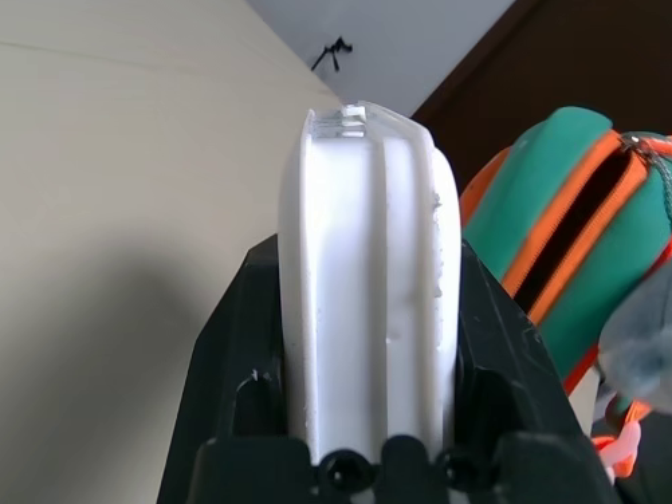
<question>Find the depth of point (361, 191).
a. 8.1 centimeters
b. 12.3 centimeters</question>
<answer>a</answer>
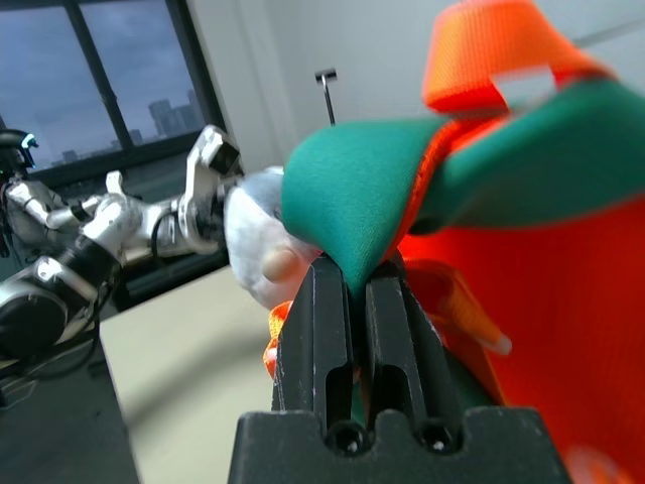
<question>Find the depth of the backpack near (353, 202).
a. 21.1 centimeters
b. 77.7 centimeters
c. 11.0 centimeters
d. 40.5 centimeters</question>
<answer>c</answer>
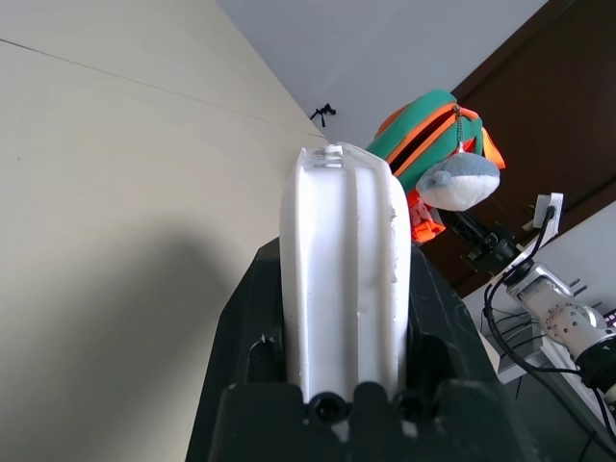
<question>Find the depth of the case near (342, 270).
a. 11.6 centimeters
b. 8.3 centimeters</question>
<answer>b</answer>
